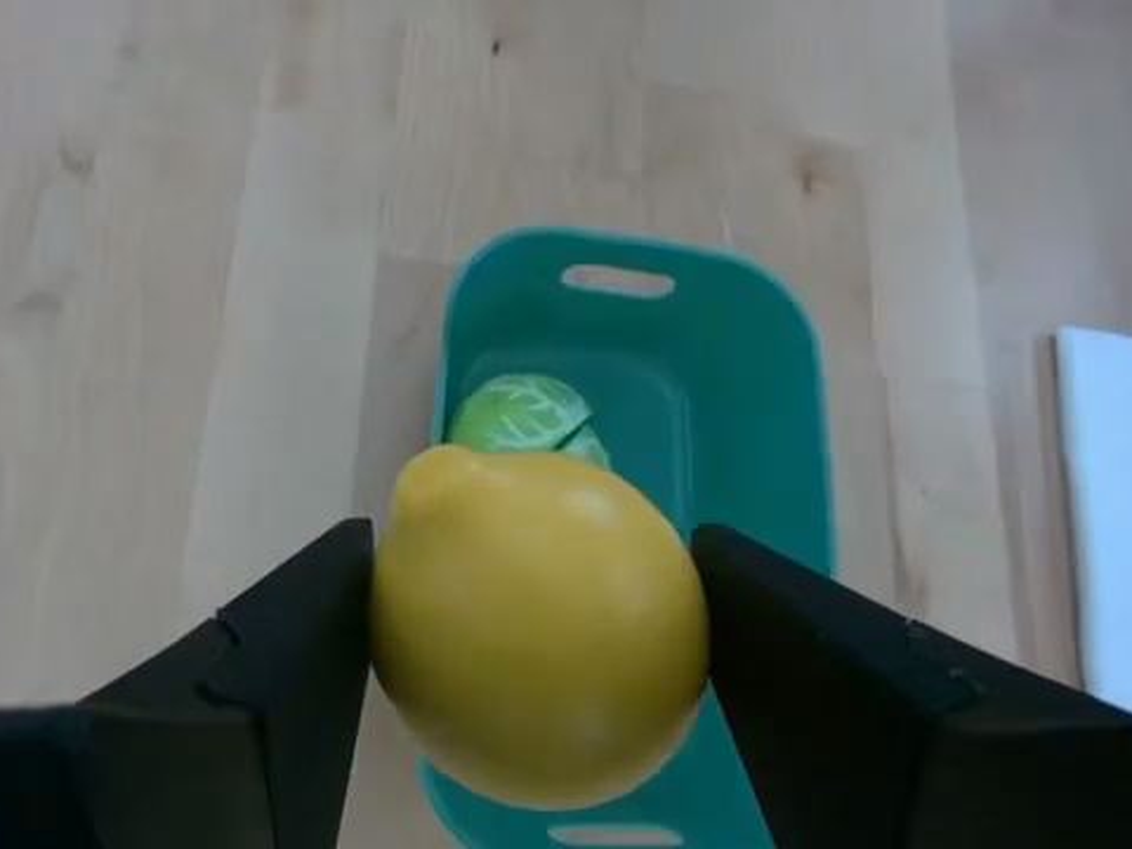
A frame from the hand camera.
Q: With y measured downward from the top of the image, whose center has the higher y number, the yellow lemon or the green ball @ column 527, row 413?
A: the yellow lemon
Q: Suppose the picture is drawn on a screen starting at its top row. Which shows up first, the yellow lemon or the green ball?
A: the green ball
